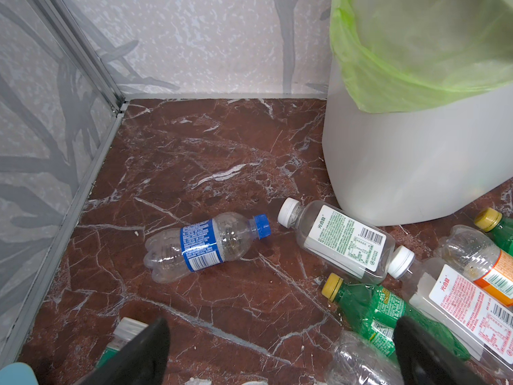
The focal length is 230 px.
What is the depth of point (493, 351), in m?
0.240
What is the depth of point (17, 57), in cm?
34.1
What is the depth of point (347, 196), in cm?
31.6
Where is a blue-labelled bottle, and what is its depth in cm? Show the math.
Location: (185, 249)
Endpoints: (199, 222), (214, 264)
Size in pixels = sqrt((214 - 199)^2 + (264 - 222)^2) = 45 px
Actual size: about 5.4 cm
Distance = focal length * actual size / size in pixels = 230 * 5.4 / 45 = 27.6 cm
